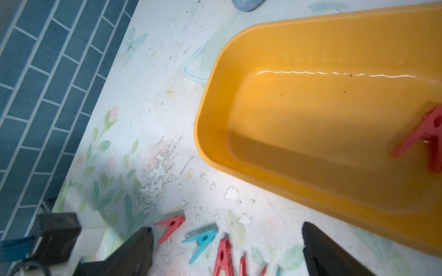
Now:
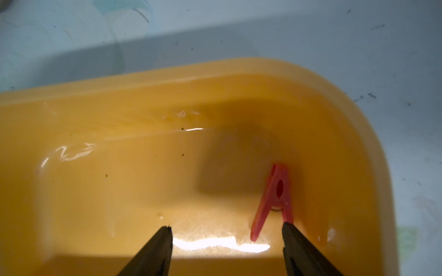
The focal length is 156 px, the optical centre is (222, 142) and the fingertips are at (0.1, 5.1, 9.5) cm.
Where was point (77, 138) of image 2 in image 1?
[273, 69]
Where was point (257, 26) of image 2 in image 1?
out of view
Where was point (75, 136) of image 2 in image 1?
[272, 68]
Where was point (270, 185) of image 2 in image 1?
[427, 118]
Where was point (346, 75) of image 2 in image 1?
out of view
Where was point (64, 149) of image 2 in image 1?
[262, 73]
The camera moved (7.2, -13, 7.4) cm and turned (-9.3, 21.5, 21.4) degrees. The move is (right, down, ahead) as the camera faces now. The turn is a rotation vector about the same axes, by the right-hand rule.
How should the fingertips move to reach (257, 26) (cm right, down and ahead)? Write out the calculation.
Same point in image 1: out of view, so can't triangulate
Depth ≈ 12.3 cm
Right of the camera ≈ 2.8 cm
Down from the camera ≈ -8.6 cm
From the fingertips = (right, down, depth) - fingertips = (2.8, -8.6, 12.3) - (0.1, 5.1, 9.5) = (2.7, -13.7, 2.8) cm
Is that point where the fingertips would close? no
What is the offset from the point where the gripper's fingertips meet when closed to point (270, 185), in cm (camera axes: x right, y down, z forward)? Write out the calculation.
Same point in image 1: (427, 118)
Lens distortion: small
Corrected for the turn = (427, 118) rotated by (9.3, -21.5, -21.4) degrees = (305, 55)
Disparity in y = 55 - 185 = -130 px
Pixels from centre = 55 - 142 = -87 px
Depth = (focal length · move down - pixels from centre · move ahead) / disparity = (156 · (-13) - (-87) · 7.4) / (-130) = (-2028 - (-643.8)) / (-130) = -1384.2 / (-130) = 10.6 cm
Right of the camera ≈ 3.3 cm
Down from the camera ≈ 2.7 cm
From the fingertips = (right, down, depth) - fingertips = (3.3, 2.7, 10.6) - (0.1, 5.1, 9.5) = (3.2, -2.4, 1.1) cm
Is that point where the fingertips would close? no
